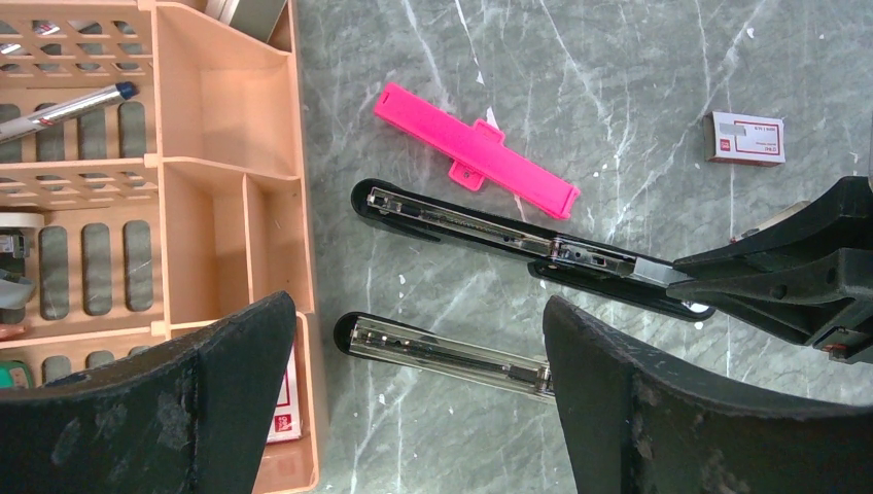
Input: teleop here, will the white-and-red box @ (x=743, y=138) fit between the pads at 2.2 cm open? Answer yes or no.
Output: no
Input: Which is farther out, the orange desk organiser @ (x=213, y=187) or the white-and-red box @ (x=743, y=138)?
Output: The white-and-red box, by depth.
